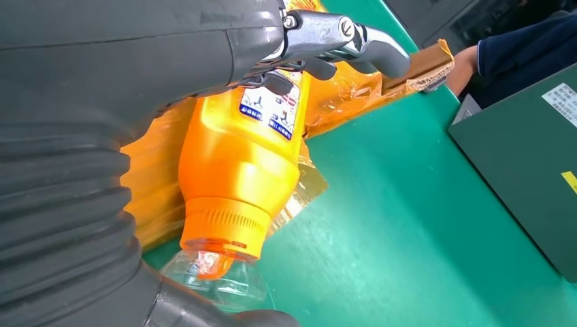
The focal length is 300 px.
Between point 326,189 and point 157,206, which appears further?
point 326,189

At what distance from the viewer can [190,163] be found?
0.155 m

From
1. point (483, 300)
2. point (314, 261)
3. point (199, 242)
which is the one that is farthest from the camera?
point (483, 300)

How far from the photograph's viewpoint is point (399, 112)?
382mm

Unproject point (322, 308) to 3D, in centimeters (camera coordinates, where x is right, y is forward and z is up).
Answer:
(2.4, 20.8, -10.1)

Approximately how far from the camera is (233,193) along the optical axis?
14.7 cm

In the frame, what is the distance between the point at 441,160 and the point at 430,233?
127mm

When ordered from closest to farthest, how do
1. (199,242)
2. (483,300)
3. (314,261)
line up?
(199,242) → (314,261) → (483,300)

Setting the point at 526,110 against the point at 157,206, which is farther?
the point at 526,110

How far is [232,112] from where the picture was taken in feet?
0.538

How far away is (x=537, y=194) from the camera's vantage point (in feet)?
1.299

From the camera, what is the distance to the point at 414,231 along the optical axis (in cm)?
30.6

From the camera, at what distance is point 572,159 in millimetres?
348

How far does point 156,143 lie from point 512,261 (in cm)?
46.9

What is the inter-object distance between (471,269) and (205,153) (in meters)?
0.343

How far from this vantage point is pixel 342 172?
27.4cm

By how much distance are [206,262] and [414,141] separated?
0.321m

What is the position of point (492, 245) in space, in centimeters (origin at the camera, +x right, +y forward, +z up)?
(27.1, 38.8, -10.6)

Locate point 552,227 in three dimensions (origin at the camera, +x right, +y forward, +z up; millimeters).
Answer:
(367, 404, -85)

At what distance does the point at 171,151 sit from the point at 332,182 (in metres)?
0.140

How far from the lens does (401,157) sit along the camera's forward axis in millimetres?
344

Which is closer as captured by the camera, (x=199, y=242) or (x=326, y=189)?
(x=199, y=242)

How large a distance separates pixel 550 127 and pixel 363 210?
26.9 cm
